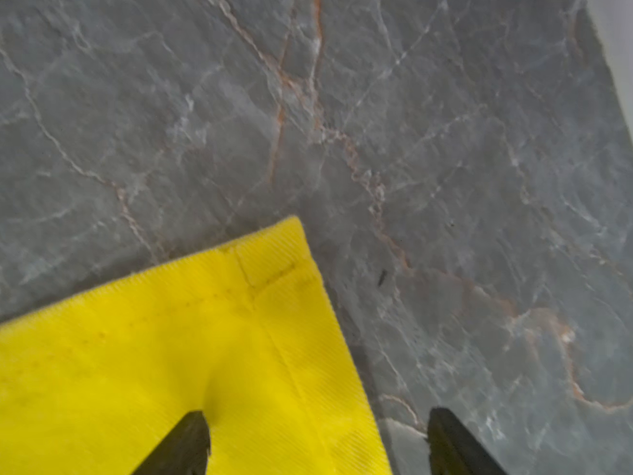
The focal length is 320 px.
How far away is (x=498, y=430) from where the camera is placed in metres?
0.13

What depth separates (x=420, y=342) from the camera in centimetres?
11.8

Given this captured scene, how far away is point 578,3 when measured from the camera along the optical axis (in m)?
0.12

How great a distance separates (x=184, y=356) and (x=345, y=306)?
5.3 cm

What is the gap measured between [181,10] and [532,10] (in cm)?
11.7

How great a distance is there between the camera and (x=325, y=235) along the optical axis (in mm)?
106

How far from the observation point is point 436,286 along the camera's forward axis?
118mm

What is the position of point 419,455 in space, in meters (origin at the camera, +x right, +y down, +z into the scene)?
(0.040, 0.079, 0.123)

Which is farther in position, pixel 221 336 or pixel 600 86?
pixel 600 86

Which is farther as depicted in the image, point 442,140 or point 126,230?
point 442,140

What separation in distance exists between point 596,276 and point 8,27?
0.21 metres

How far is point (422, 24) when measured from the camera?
107mm

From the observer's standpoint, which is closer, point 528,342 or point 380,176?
point 380,176

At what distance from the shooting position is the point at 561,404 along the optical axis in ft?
0.45

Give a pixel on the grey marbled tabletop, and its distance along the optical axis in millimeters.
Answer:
[93,112], 87 millimeters

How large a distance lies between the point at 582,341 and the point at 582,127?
81mm

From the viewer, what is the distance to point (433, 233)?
115 mm

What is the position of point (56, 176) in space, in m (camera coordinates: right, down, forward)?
(-0.070, -0.015, 0.086)
